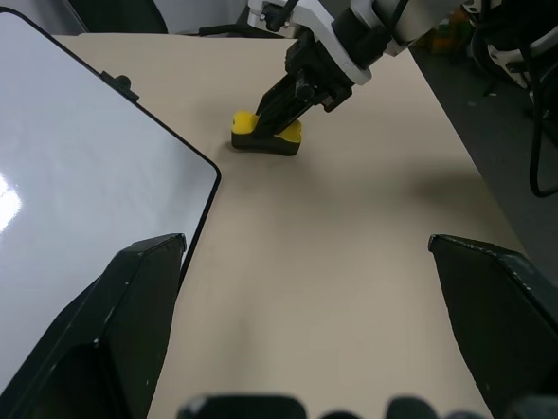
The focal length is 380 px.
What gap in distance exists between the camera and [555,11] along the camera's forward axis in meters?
0.266

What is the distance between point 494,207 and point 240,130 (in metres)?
0.255

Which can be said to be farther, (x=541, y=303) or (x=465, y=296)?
(x=465, y=296)

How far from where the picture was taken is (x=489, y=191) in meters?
0.362

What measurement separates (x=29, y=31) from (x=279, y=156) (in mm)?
239

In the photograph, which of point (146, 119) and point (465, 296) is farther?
point (146, 119)

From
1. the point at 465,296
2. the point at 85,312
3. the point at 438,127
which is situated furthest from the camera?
the point at 438,127

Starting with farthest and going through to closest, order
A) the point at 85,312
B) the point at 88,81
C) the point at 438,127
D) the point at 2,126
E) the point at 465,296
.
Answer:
the point at 438,127, the point at 88,81, the point at 2,126, the point at 465,296, the point at 85,312

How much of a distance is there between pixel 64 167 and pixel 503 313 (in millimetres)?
271

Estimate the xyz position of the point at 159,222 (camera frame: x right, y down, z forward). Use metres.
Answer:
(-0.095, 0.010, 0.295)

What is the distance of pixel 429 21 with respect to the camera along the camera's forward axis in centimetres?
28.1

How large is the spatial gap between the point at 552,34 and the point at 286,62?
20.2 centimetres

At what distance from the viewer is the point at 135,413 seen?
0.218 feet

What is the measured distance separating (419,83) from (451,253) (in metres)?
0.491

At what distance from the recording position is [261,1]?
0.953 ft

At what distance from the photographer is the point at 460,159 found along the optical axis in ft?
1.309

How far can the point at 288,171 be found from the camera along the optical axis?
0.382 meters

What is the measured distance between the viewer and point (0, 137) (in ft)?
0.765

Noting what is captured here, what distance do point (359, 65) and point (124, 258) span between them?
0.922 ft

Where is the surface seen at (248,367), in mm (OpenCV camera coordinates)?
(-19, 99, 233)

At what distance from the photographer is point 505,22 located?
278 mm

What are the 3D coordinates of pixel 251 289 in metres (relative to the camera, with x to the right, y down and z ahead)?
(-0.020, 0.059, 0.275)

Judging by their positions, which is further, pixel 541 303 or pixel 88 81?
pixel 88 81
